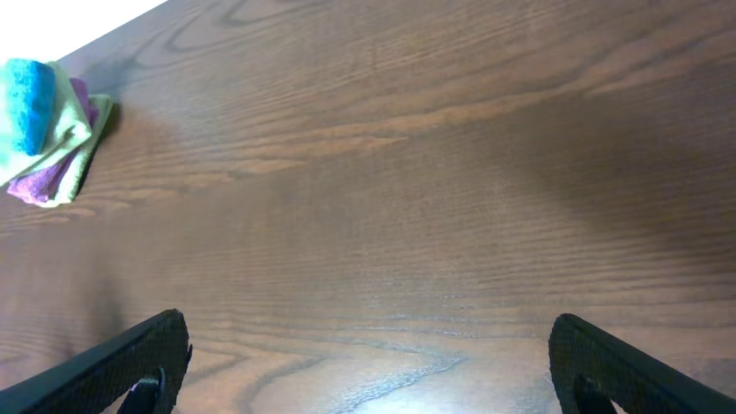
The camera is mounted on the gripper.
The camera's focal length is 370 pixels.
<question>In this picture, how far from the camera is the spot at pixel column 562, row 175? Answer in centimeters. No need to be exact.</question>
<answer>about 26cm</answer>
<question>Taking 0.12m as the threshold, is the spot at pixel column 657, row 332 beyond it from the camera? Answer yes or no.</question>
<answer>yes</answer>
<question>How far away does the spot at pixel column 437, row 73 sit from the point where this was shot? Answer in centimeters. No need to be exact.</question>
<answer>about 33cm</answer>
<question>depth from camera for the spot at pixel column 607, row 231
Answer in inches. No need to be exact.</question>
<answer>about 10in</answer>
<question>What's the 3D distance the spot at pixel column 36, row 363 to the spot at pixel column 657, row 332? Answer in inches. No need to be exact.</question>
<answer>about 26in</answer>
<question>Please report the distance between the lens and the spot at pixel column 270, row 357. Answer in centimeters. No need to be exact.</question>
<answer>about 32cm</answer>
